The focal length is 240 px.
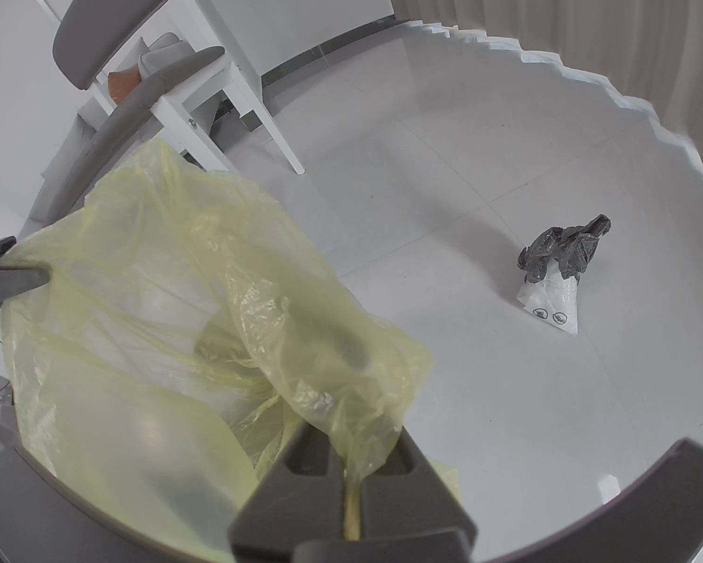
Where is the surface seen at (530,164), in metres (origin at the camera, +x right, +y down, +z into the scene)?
(0.423, -0.263, 0.450)

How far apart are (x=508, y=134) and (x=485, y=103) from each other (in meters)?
0.186

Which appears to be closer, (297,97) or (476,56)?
(476,56)

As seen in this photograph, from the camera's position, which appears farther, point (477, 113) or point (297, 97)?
point (297, 97)

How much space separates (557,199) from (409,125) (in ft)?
1.561

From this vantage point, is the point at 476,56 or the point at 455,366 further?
the point at 476,56

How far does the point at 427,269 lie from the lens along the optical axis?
0.451 m

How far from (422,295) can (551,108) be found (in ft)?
2.311

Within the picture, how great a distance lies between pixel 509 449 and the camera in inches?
11.25

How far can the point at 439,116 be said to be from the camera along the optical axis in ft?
2.041

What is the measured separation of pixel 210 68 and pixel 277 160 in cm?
54.3

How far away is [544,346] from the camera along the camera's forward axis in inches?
12.73

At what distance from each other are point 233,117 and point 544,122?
1760 mm

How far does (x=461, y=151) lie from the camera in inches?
21.10

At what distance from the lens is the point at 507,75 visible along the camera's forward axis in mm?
606

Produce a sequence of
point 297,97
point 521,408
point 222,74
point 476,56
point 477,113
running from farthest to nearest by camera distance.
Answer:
point 297,97 > point 476,56 > point 477,113 > point 222,74 > point 521,408

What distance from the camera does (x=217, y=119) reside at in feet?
4.874

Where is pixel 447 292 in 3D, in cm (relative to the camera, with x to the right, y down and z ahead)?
(17.2, 2.1, 42.1)

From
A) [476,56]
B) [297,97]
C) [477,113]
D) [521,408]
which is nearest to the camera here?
[521,408]

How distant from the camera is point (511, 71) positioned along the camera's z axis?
1.995 feet

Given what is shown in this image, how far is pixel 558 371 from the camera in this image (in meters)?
0.301

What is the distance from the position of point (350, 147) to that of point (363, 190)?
21.7 cm

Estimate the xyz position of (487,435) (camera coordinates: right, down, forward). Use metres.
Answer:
(0.204, 0.236, 0.308)
